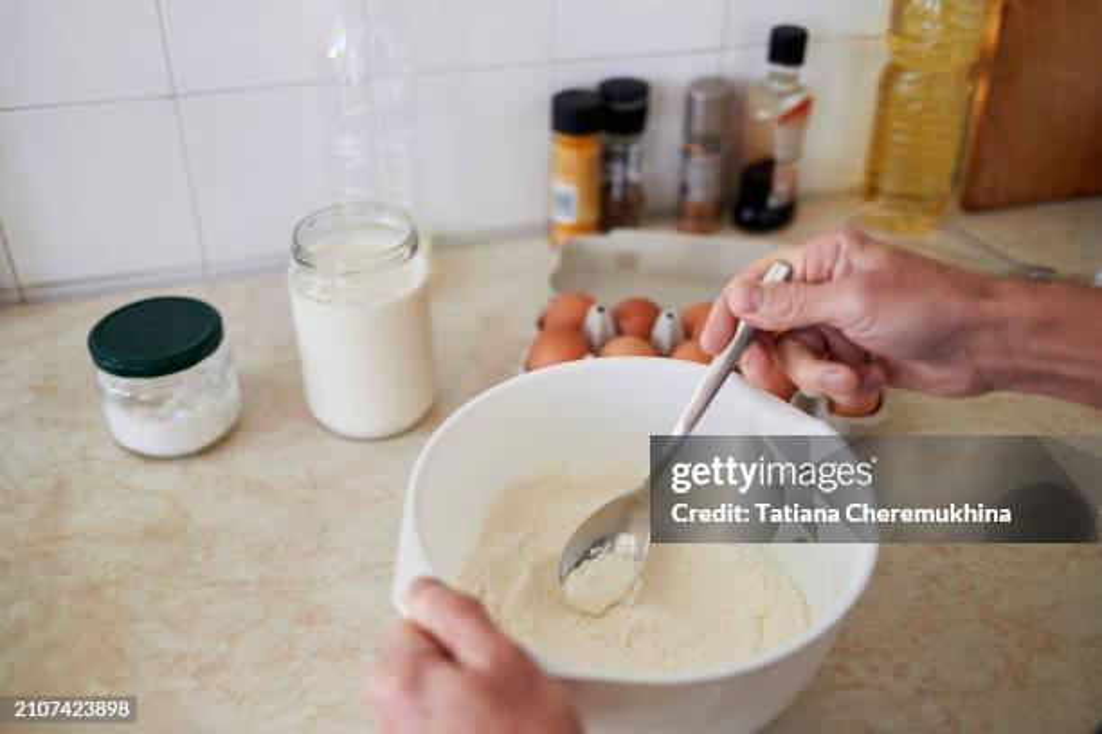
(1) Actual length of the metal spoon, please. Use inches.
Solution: 8.4
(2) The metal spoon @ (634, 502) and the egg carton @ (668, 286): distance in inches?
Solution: 11.5
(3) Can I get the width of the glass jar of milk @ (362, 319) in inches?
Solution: 3.2
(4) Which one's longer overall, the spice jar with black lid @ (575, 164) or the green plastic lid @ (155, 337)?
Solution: spice jar with black lid
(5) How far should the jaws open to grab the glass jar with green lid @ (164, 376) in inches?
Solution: 3.3
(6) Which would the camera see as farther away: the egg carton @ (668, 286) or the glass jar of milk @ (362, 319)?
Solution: egg carton
